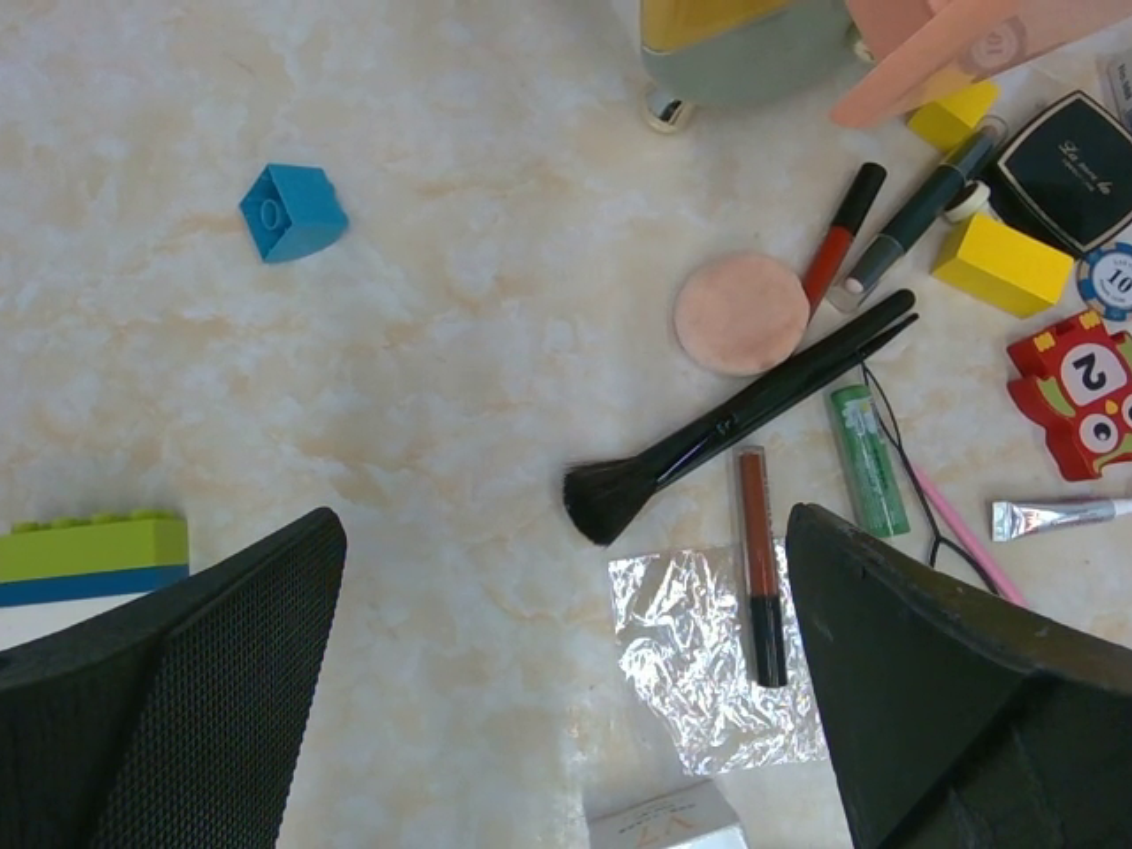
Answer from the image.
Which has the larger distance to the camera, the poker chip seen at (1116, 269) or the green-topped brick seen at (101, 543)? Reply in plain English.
Of the pair the poker chip seen at (1116, 269) and the green-topped brick seen at (101, 543), the one farther out is the poker chip.
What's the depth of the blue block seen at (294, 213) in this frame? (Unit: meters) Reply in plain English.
Measured from the camera, the blue block seen at (294, 213) is 0.328 m away.
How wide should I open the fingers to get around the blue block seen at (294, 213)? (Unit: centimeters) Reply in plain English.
In reality, the blue block seen at (294, 213) is 4.3 cm wide.
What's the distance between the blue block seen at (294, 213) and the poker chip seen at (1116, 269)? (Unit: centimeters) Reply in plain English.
As the crow flies, the blue block seen at (294, 213) to the poker chip seen at (1116, 269) is 38.7 cm.
